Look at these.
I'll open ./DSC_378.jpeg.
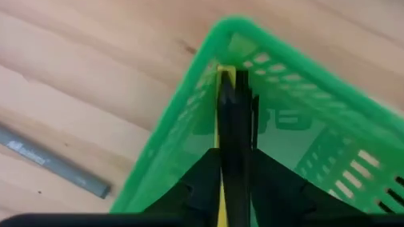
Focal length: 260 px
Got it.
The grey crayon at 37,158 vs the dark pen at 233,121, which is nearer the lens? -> dark pen
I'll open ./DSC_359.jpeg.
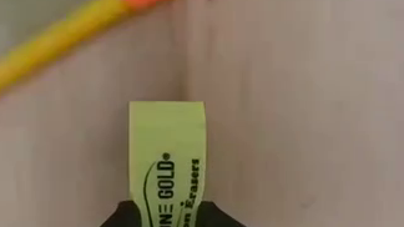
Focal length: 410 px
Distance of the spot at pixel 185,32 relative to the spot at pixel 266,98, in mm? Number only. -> 28
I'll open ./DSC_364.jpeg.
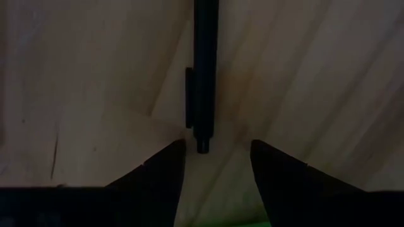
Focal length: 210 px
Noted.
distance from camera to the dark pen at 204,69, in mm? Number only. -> 85
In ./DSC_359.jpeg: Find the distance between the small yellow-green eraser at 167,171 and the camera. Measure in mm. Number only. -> 97
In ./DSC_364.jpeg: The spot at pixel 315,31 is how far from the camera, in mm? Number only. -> 91
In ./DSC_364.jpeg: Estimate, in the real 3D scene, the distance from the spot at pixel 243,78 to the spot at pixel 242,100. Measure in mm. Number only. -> 10
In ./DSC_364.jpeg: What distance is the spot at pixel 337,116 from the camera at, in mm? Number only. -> 107
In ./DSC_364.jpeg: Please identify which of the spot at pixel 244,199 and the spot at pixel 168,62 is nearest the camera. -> spot at pixel 168,62
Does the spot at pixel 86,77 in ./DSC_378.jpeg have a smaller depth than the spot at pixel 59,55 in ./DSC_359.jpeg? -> no
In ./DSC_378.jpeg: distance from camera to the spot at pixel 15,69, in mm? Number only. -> 149
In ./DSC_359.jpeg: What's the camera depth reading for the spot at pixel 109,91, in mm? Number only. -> 112
